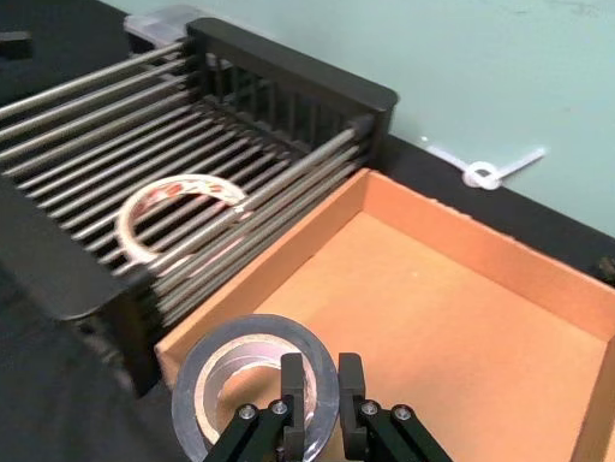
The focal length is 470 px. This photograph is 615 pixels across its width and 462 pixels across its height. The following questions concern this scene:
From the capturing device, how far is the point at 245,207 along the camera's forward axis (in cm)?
26.2

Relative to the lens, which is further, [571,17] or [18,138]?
[18,138]

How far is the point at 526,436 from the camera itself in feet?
0.829

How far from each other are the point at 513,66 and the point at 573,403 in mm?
235

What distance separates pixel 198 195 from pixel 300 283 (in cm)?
11.4

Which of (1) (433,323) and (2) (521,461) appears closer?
(2) (521,461)

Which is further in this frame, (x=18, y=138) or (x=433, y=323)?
(x=18, y=138)

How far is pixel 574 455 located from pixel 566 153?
0.711ft

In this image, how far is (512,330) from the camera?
301mm

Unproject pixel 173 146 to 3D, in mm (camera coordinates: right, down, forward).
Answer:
(-120, -76, 420)

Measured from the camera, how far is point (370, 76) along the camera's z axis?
44.4 centimetres

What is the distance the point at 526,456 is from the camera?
245 millimetres

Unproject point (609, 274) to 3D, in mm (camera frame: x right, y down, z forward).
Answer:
(199, 29, 311)

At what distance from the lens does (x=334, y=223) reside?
0.343 metres

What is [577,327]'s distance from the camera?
30.4 centimetres

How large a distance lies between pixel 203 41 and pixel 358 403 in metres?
0.359

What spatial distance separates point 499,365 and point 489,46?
232 millimetres

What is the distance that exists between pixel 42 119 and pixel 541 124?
1.240 feet

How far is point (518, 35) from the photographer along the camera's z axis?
33.6cm

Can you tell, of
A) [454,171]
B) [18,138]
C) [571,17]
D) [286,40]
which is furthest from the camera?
[286,40]

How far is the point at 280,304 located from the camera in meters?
0.307

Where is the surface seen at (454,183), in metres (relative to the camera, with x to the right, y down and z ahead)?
(0.127, -0.041, 0.408)

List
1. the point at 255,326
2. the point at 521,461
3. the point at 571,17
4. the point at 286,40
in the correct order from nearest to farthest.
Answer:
the point at 255,326, the point at 521,461, the point at 571,17, the point at 286,40
